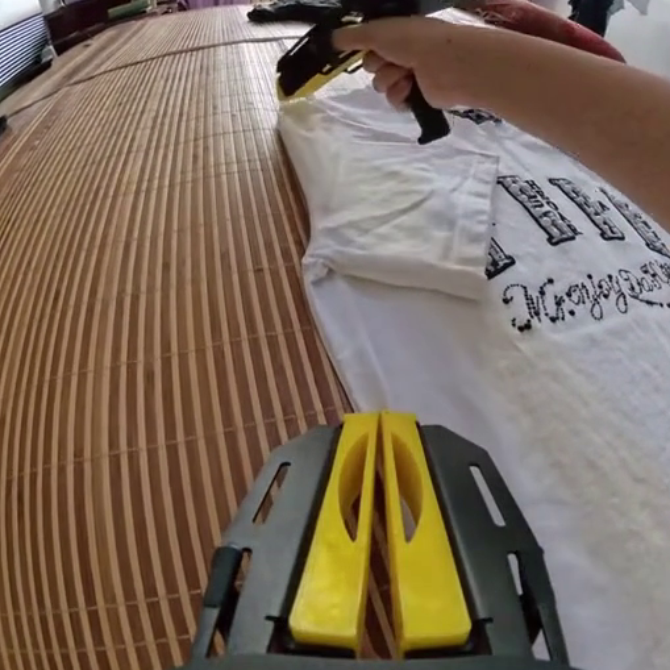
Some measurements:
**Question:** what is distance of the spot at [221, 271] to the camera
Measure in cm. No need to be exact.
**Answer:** 43 centimetres.

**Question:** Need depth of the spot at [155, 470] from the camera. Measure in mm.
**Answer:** 290 millimetres.

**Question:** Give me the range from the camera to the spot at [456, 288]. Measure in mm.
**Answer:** 418 millimetres.

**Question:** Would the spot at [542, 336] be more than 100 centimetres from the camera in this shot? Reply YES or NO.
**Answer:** NO.

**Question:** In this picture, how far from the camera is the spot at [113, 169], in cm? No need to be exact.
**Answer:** 57 centimetres.

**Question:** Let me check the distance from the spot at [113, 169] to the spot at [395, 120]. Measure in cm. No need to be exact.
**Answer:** 51 centimetres.

